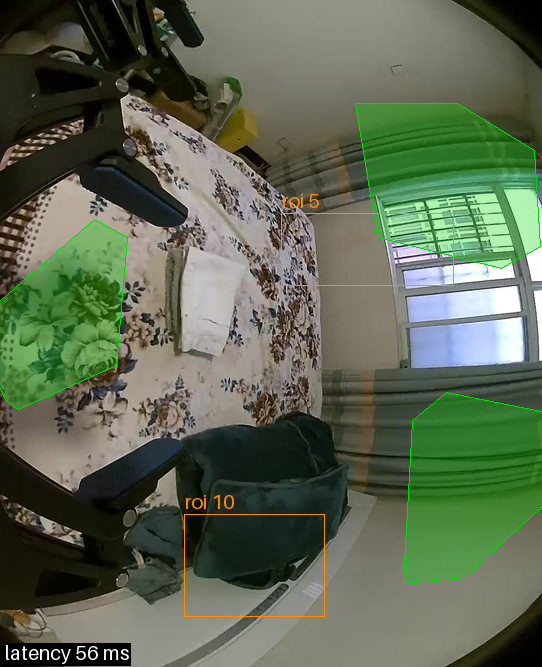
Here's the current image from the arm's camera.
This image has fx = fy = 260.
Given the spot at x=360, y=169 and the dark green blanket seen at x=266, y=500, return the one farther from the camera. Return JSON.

{"answer": "spot at x=360, y=169"}

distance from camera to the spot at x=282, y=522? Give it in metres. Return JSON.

{"answer_m": 0.610}

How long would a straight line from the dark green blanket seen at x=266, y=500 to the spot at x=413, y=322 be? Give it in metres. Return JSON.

{"answer_m": 1.487}

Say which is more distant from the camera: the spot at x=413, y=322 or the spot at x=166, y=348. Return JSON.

{"answer": "spot at x=413, y=322"}

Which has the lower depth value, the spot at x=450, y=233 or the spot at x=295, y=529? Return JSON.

{"answer": "spot at x=295, y=529"}

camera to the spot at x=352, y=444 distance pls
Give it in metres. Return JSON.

{"answer_m": 1.522}

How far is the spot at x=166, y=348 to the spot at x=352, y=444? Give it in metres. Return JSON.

{"answer_m": 1.386}

